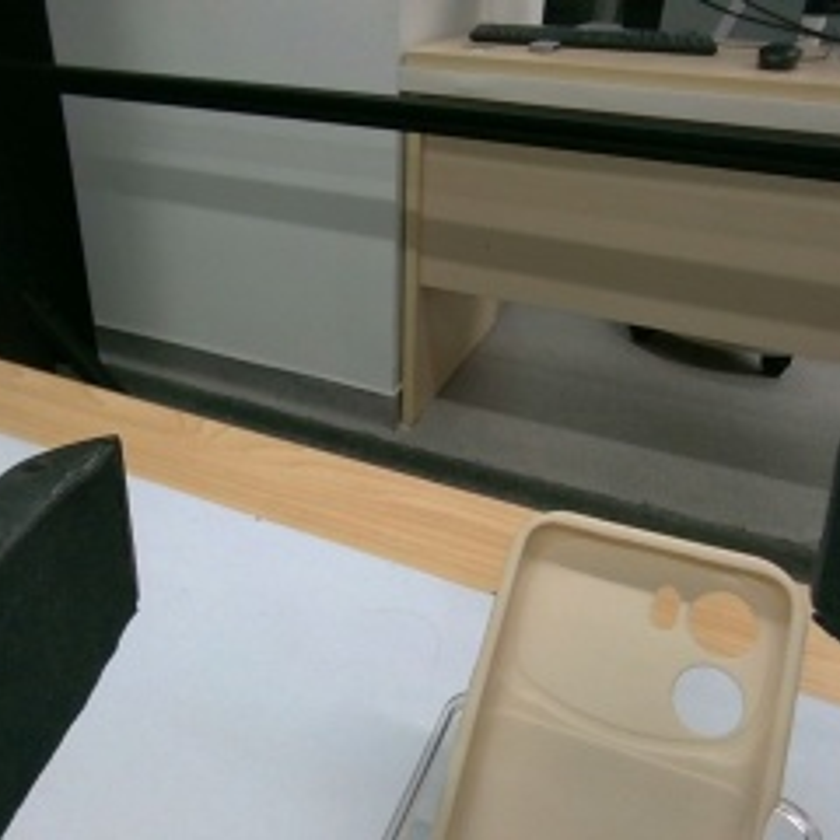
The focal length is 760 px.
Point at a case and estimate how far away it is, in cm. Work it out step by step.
Pixel: (624, 698)
Edges: (476, 669), (789, 744)
Size in the image = √((789 - 476)² + (744 - 669)²) = 322 px
Actual size ≈ 8.2 cm
Depth = focal length × actual size / size in the image = 760 × 8.2 / 322 = 19.4 cm
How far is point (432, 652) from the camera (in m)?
0.33
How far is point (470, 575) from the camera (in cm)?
39.3
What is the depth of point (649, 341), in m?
2.03
